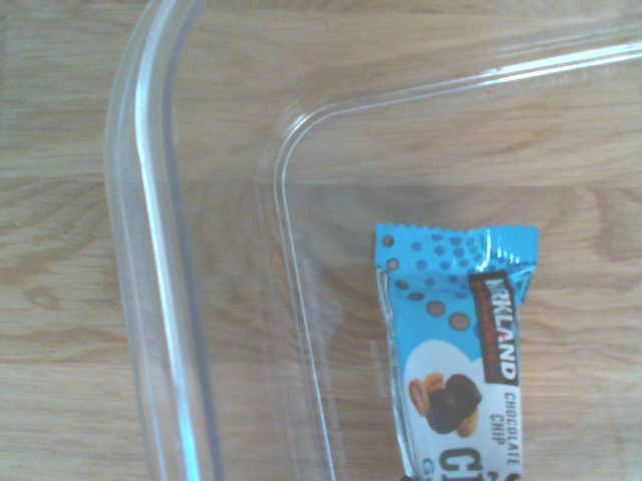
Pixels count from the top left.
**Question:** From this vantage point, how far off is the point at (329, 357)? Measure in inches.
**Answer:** 6.8 in

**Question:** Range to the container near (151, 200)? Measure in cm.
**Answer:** 17.3 cm

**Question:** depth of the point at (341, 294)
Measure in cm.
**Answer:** 17.3 cm

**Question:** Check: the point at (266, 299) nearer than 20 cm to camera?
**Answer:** yes

